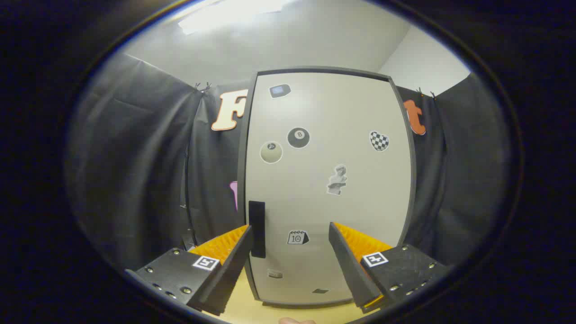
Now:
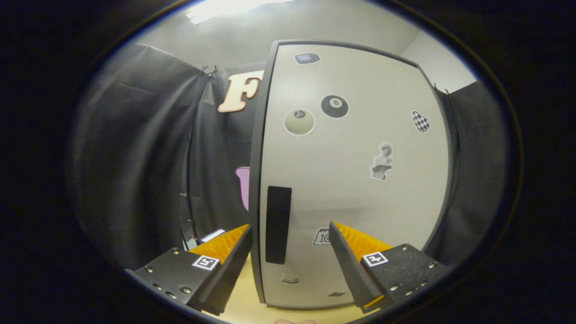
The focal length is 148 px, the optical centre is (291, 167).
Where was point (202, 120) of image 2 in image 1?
[197, 137]
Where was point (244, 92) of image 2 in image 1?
[234, 111]
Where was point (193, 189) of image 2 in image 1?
[191, 201]
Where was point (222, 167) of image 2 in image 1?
[217, 181]
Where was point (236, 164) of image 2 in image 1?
[230, 178]
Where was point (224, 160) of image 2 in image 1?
[219, 175]
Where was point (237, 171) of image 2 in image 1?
[231, 185]
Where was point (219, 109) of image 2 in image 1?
[213, 127]
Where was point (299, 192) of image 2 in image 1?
[272, 206]
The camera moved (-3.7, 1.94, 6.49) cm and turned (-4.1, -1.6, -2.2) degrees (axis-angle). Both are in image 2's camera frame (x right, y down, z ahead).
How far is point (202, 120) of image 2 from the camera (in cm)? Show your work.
In image 1: (197, 137)
Lens distortion: too large to triangulate
Estimated depth ≈ 68.2 cm
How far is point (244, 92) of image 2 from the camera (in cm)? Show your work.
In image 1: (234, 111)
Lens distortion: too large to triangulate
Estimated depth ≈ 65.6 cm
